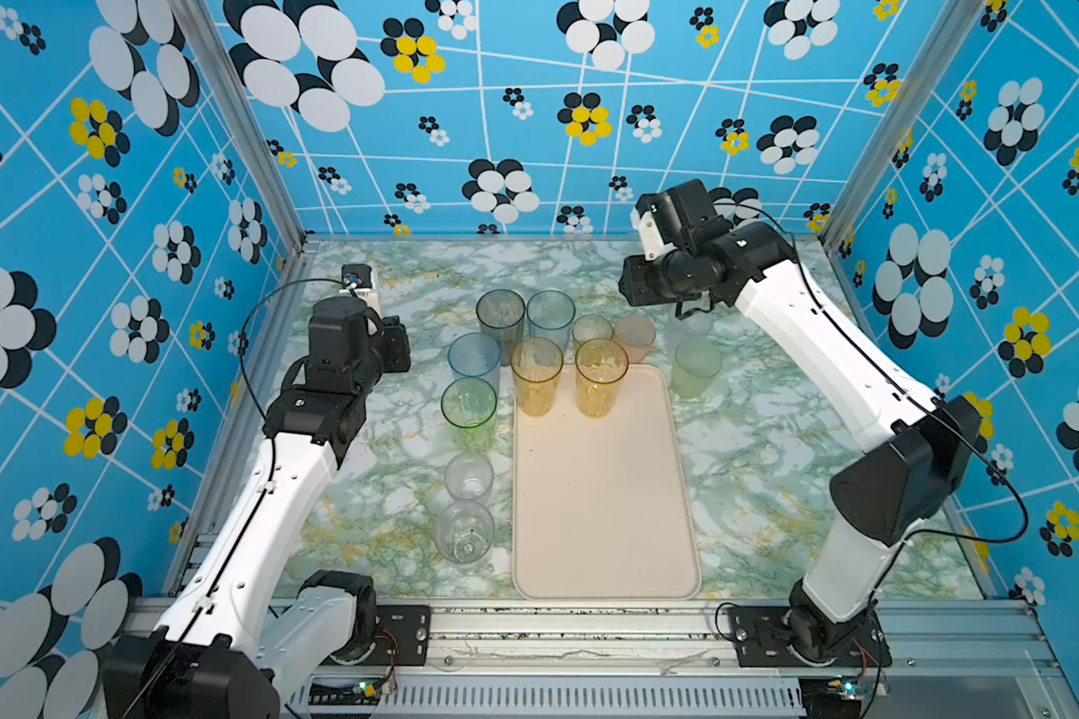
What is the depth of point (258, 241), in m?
1.131
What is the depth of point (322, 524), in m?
0.849
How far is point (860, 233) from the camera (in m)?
1.174
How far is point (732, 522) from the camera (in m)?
0.850
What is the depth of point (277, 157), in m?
1.109
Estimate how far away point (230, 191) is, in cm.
102.3
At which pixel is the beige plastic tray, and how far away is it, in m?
(599, 505), 0.857 m
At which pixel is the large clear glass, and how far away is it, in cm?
(464, 530), 83.8 cm
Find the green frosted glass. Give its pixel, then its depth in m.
(691, 381), 0.977 m
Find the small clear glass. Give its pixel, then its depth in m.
(468, 475), 0.890 m
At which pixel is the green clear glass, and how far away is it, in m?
(468, 414), 0.836 m
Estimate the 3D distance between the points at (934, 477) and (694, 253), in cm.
29.7
